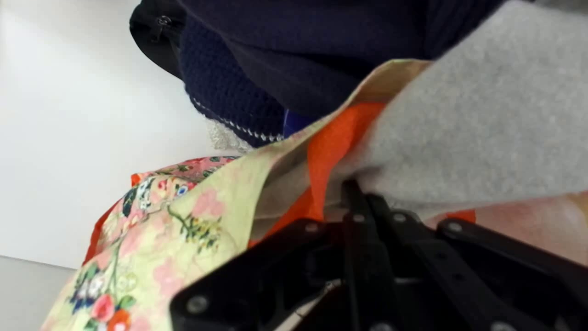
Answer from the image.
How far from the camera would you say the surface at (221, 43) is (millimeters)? 269
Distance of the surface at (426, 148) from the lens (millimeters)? 139
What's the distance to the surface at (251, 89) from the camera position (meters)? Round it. 0.26
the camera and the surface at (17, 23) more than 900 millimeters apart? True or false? False
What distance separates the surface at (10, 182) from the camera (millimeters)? 546
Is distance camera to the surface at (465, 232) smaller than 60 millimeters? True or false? False
